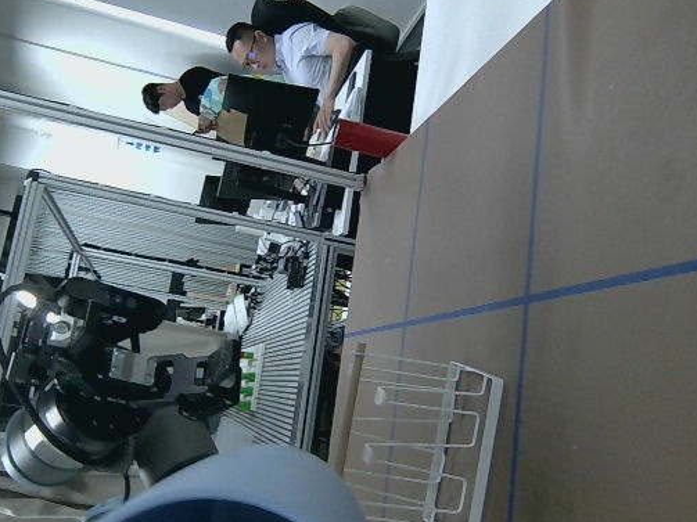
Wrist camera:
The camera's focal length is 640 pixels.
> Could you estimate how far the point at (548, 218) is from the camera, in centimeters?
75.6 centimeters.
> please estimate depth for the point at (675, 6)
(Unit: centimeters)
61.2 centimeters.
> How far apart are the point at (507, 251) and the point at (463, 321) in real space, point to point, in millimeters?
141 millimeters.
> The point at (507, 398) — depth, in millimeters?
755 millimeters.
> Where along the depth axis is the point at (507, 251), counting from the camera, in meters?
0.832 meters.
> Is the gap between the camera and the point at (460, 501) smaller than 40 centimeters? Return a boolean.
False
